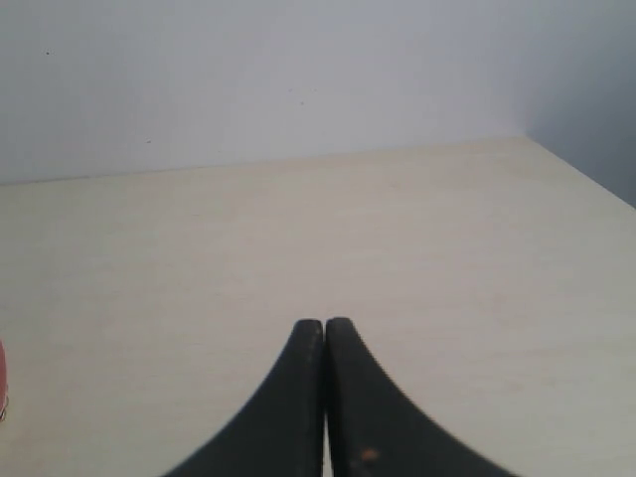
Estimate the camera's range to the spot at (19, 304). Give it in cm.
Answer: 43.8 centimetres
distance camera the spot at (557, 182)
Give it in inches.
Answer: 23.5 inches
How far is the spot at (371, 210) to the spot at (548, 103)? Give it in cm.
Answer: 33.4 centimetres
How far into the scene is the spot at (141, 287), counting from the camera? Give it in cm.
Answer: 45.3 centimetres
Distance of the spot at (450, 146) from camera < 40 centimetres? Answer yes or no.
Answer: No
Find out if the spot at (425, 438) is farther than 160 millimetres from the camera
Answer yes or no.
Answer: No
